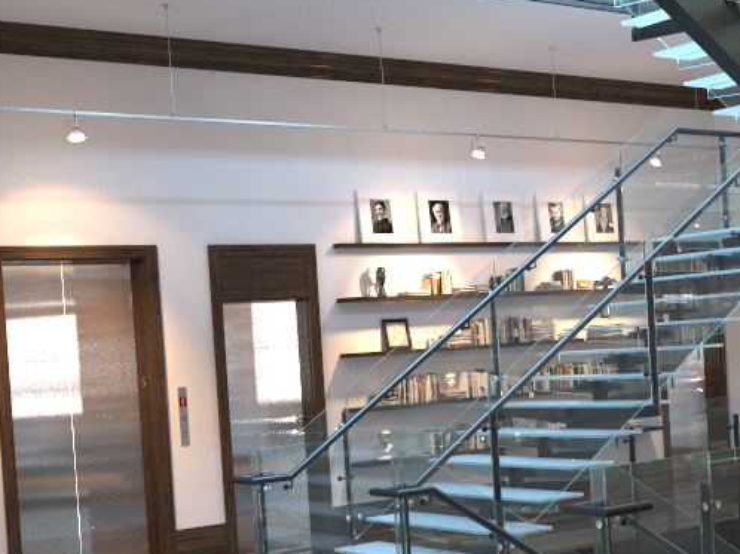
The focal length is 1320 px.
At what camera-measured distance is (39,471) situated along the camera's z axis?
1055 cm

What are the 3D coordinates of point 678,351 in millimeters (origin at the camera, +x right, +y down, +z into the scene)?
(2104, 513, 9049)

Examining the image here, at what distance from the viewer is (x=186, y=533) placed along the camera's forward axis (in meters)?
11.0

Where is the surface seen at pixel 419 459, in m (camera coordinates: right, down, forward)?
(0.29, 1.05, 7.55)

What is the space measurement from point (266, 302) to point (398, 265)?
1.43 m

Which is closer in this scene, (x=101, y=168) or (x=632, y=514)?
(x=632, y=514)

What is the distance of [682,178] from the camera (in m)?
11.5

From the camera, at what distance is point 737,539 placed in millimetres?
6764

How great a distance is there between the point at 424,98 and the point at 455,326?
12.5 ft

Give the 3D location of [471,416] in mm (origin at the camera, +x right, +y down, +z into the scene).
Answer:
(612, 843, 7909)

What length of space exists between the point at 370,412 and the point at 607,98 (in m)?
6.37

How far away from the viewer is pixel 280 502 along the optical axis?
8.79 metres

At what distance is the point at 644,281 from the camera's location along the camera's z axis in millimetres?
8899

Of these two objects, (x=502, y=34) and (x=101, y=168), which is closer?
(x=101, y=168)

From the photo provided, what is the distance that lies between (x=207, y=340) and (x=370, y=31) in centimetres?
297

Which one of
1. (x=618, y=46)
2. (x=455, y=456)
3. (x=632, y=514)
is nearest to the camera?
(x=632, y=514)

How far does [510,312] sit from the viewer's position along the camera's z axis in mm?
10173

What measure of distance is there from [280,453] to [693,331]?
297cm

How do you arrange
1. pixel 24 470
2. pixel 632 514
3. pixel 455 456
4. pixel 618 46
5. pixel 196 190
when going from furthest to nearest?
1. pixel 618 46
2. pixel 196 190
3. pixel 24 470
4. pixel 455 456
5. pixel 632 514

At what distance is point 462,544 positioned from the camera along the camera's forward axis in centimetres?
770

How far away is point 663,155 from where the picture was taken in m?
11.4

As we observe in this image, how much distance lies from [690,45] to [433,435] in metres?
3.23

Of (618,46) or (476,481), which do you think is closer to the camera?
(476,481)
